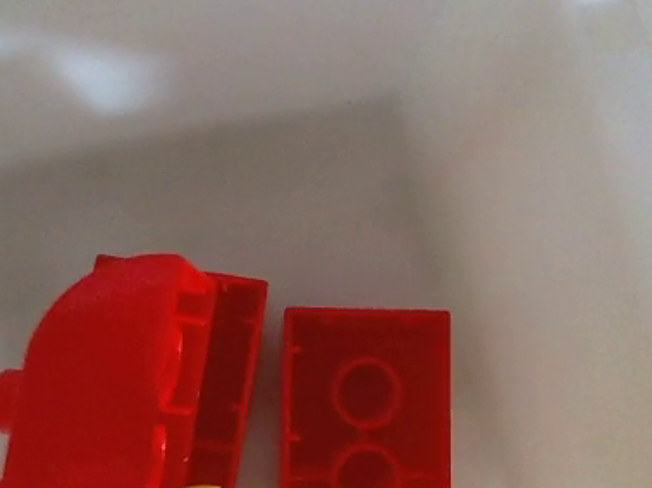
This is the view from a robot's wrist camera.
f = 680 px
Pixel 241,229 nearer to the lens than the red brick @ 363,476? No
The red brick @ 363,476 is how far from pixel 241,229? Approximately 60 mm.
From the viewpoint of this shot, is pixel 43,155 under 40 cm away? Yes
